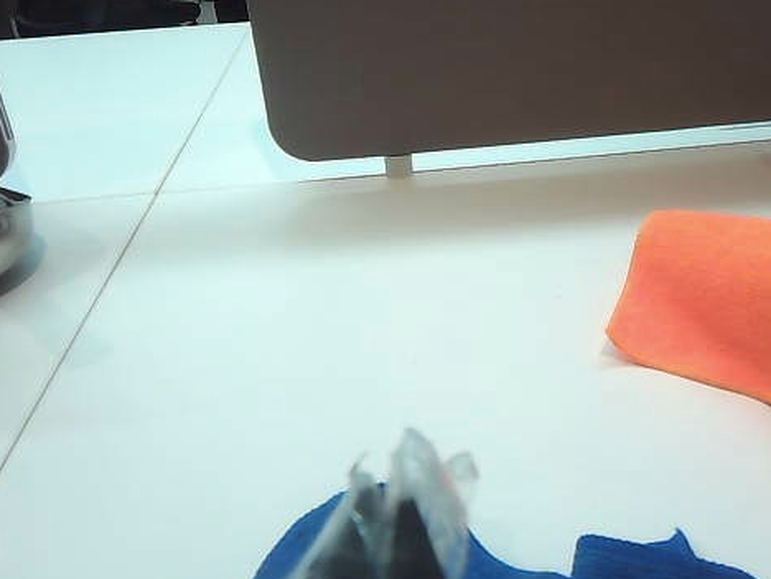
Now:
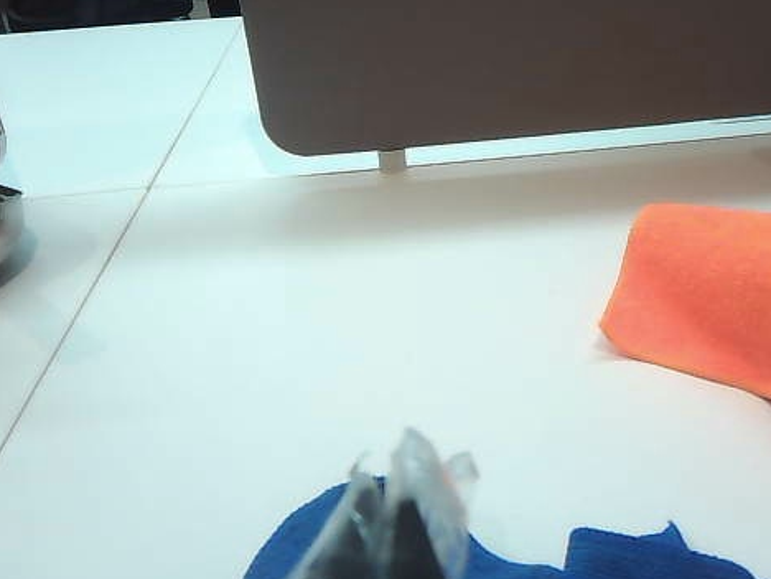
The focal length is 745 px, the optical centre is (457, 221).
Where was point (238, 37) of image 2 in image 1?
[245, 42]
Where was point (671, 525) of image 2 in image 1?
[678, 532]
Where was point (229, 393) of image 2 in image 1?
[236, 398]
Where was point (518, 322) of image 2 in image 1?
[524, 328]
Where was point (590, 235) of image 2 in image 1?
[596, 241]
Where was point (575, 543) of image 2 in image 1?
[582, 550]
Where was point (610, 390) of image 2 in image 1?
[616, 396]
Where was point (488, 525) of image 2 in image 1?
[498, 535]
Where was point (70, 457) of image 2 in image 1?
[78, 461]
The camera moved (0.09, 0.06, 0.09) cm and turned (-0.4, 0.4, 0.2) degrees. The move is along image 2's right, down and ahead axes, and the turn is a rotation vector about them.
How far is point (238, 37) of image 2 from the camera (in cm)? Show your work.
Same point in image 1: (245, 42)
Lens distortion: small
Corrected for the turn = (245, 42) rotated by (0.4, -0.4, -0.2) degrees = (238, 37)
Shift in x = 238 − 238 = 0 px, too small to triangulate
Depth by eye ≈ 111.5 cm
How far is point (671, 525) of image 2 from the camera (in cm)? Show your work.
Same point in image 1: (678, 532)
Lens distortion: small
Corrected for the turn = (678, 532) rotated by (0.4, -0.4, -0.2) degrees = (673, 525)
Shift in x = 673 − 671 = 2 px, too small to triangulate
Depth by eye ≈ 29.0 cm
